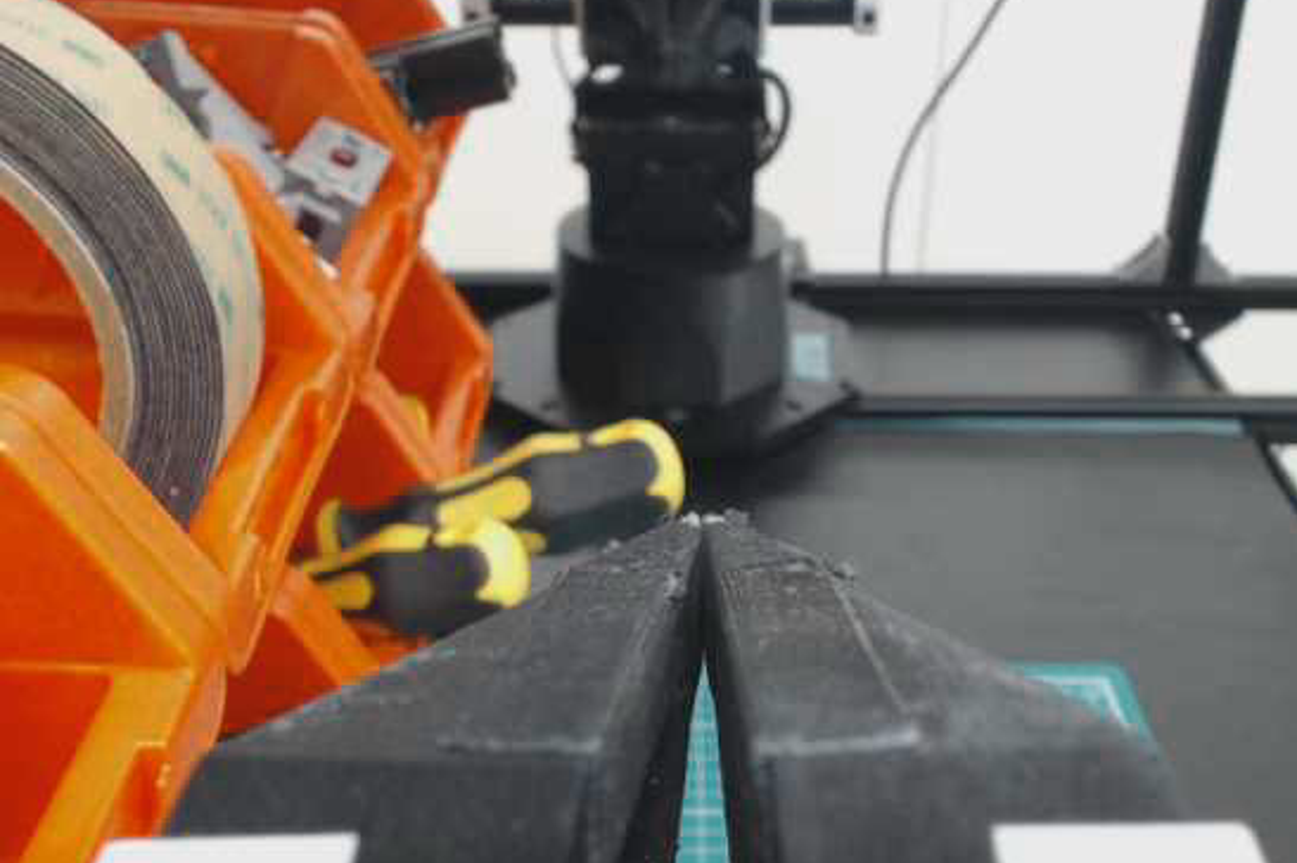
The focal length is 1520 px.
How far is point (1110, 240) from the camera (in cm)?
198.2
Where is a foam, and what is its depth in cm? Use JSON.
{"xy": [129, 261], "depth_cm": 24.1}
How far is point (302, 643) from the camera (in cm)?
33.2
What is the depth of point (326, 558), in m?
0.394
